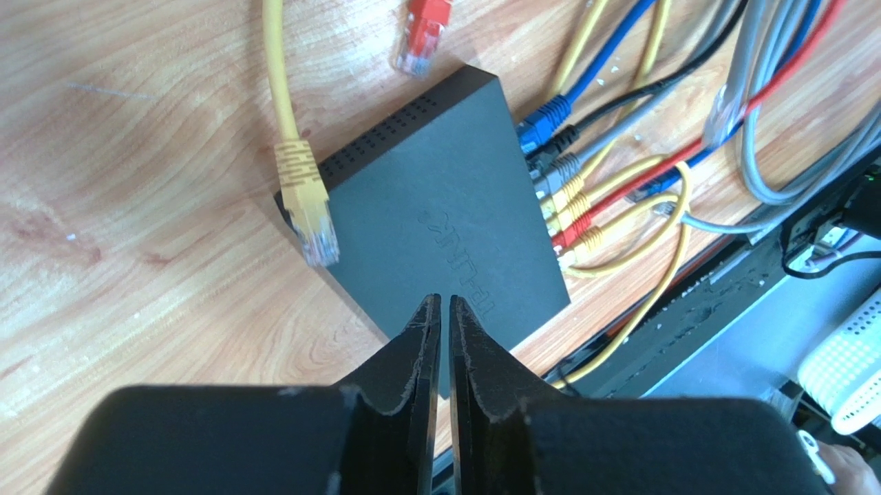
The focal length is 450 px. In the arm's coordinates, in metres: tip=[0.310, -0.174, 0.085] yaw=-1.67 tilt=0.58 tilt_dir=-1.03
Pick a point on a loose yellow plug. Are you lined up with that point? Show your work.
Loose yellow plug: pixel (310, 212)
Going straight down, the gripper lands at: (387, 239)
Gap right in the picture ~ -0.032 m
Gap up in the picture ~ 0.026 m
Picture right, in the arm's axes = (cos(yaw), sin(yaw)) = (cos(-1.67), sin(-1.67)) = (-0.099, -0.995)
Picture up, in the arm's axes = (-sin(yaw), cos(yaw)) = (0.995, -0.099)
Move = gap right * picture right + gap up * picture up = -0.032 * (-0.099, -0.995) + 0.026 * (0.995, -0.099) = (0.029, 0.029) m
Target = tip + move = (0.310, -0.174) + (0.029, 0.029) = (0.339, -0.145) m
Length of the move = sqrt(0.029**2 + 0.029**2) = 0.041 m
Lined up (within 0.02 m)? 0.041 >= 0.02, so no
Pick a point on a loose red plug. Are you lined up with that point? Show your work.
Loose red plug: pixel (424, 41)
Going straight down, the gripper lands at: (387, 239)
Gap right in the picture ~ 0.028 m
Gap up in the picture ~ 0.074 m
Picture right, in the arm's axes = (cos(yaw), sin(yaw)) = (cos(-1.67), sin(-1.67)) = (-0.099, -0.995)
Picture up, in the arm's axes = (-sin(yaw), cos(yaw)) = (0.995, -0.099)
Move = gap right * picture right + gap up * picture up = 0.028 * (-0.099, -0.995) + 0.074 * (0.995, -0.099) = (0.071, -0.035) m
Target = tip + move = (0.310, -0.174) + (0.071, -0.035) = (0.381, -0.209) m
Length of the move = sqrt(0.071**2 + (-0.035)**2) = 0.079 m
Lined up (within 0.02 m)? 0.079 >= 0.02, so no
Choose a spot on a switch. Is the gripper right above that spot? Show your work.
Switch: pixel (434, 216)
Going straight down, the gripper lands at: (387, 239)
Gap right in the picture ~ 0.022 m
Gap up in the picture ~ 0.006 m
Picture right, in the arm's axes = (cos(yaw), sin(yaw)) = (cos(-1.67), sin(-1.67)) = (-0.099, -0.995)
Picture up, in the arm's axes = (-sin(yaw), cos(yaw)) = (0.995, -0.099)
Move = gap right * picture right + gap up * picture up = 0.022 * (-0.099, -0.995) + 0.006 * (0.995, -0.099) = (0.004, -0.022) m
Target = tip + move = (0.310, -0.174) + (0.004, -0.022) = (0.314, -0.196) m
Length of the move = sqrt(0.004**2 + (-0.022)**2) = 0.022 m
Lined up (within 0.02 m)? 0.022 >= 0.02, so no
